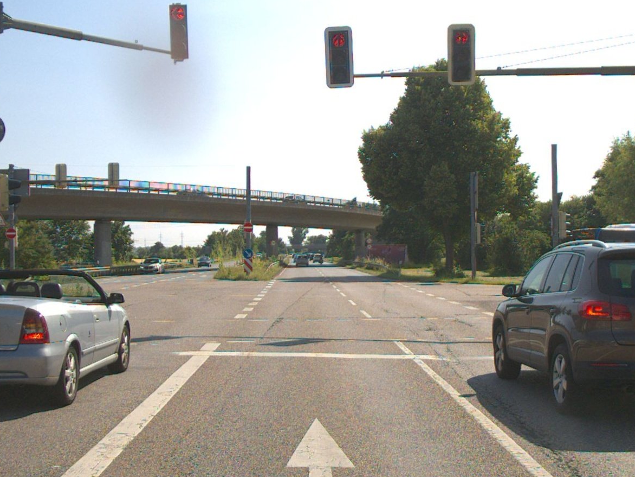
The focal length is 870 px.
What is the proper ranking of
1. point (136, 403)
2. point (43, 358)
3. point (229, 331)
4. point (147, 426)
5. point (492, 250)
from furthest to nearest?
point (492, 250)
point (229, 331)
point (136, 403)
point (43, 358)
point (147, 426)

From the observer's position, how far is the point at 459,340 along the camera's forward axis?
52.7 feet

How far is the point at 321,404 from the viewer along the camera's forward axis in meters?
8.82

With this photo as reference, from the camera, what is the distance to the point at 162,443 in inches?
275

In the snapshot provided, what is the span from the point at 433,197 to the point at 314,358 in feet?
157

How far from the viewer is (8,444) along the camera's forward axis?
279 inches

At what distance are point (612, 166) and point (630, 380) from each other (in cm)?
5245

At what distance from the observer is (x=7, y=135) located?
16.7 metres

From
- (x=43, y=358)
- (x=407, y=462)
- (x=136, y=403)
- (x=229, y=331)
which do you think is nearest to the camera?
(x=407, y=462)

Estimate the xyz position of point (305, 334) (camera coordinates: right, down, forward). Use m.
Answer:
(-0.23, 1.75, 16.82)

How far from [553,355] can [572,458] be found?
2560 mm

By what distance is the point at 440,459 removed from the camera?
6665 mm

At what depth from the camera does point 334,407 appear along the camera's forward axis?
28.4ft

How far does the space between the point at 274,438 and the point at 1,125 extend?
37.6ft

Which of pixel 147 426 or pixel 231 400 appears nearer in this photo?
pixel 147 426

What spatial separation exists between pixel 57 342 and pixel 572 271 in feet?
17.2

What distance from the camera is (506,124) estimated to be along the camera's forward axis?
60.8 meters

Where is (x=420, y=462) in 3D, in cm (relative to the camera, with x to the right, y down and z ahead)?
(78, 162, 660)

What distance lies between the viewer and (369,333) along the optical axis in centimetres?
1713

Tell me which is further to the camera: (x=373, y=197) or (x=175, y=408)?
(x=373, y=197)

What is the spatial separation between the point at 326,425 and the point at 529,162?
59.3 meters

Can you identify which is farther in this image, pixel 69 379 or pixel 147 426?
pixel 69 379

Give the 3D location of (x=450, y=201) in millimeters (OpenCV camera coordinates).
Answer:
(9595, -2575, 62999)
